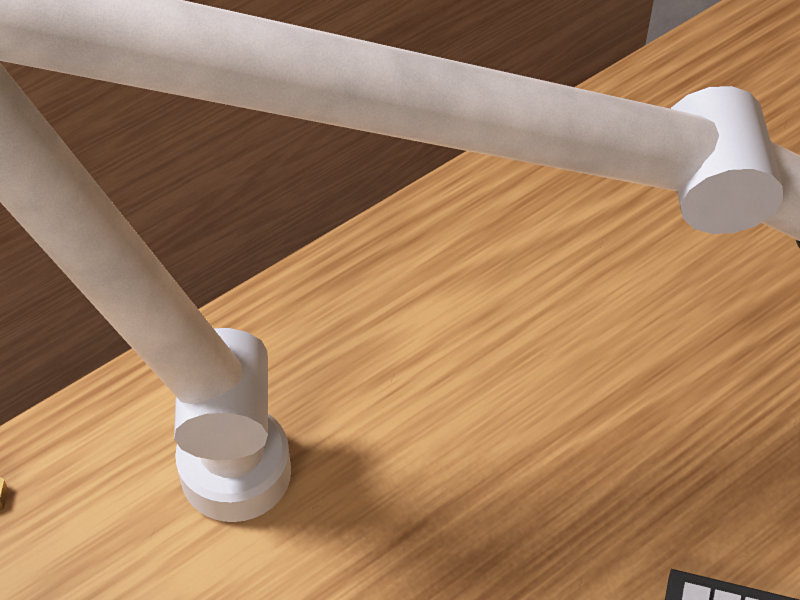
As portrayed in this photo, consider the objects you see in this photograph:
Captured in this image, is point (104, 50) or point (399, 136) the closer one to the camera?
point (104, 50)

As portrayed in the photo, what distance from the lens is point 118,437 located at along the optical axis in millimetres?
1002

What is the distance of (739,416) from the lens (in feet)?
3.321

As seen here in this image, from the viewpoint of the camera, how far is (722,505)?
972mm

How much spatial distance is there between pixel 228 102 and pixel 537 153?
0.165 metres

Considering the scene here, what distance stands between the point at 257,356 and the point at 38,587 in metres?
0.209

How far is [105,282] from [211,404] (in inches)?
4.99

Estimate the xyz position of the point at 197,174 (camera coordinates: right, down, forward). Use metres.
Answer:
(-0.201, -0.125, 1.460)

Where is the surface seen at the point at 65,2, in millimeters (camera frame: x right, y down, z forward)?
(-146, -130, 641)

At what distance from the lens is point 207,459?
932 mm

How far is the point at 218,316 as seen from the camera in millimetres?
1061

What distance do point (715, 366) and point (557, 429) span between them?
0.412ft

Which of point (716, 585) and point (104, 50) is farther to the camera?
point (716, 585)

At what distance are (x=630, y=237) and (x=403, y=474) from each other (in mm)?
265

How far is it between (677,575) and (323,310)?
315 mm

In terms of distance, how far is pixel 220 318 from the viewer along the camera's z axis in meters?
1.060

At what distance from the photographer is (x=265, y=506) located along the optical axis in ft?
3.143

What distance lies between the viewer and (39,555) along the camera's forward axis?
0.950 meters

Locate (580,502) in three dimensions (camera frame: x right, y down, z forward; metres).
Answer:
(0.119, 0.134, 0.973)

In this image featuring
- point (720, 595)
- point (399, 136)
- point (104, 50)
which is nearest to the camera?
point (104, 50)

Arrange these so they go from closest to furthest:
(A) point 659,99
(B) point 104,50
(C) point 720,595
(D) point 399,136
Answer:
(B) point 104,50 < (D) point 399,136 < (C) point 720,595 < (A) point 659,99

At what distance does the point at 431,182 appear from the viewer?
3.725ft

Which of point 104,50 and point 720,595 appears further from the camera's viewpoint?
point 720,595
